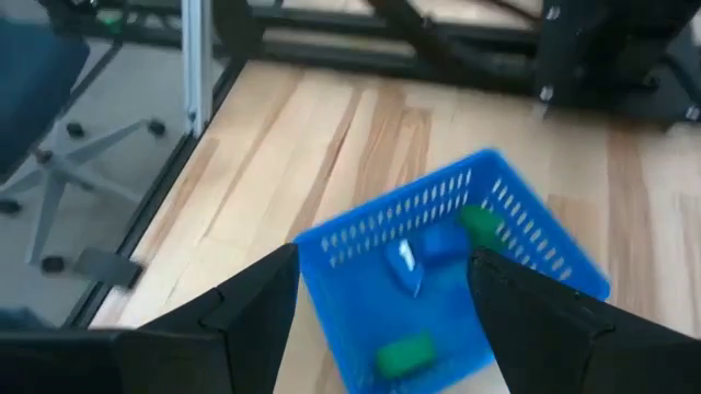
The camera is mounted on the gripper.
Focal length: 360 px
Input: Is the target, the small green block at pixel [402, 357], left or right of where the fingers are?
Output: Right
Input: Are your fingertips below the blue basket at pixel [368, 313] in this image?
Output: No
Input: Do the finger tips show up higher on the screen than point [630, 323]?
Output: Yes
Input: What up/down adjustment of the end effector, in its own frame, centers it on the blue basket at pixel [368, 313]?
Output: Down: 109mm
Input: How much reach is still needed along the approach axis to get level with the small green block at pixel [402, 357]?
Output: Roughly 68mm
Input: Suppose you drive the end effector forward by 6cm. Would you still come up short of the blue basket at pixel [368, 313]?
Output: Yes
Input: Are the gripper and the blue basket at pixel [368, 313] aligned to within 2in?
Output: No
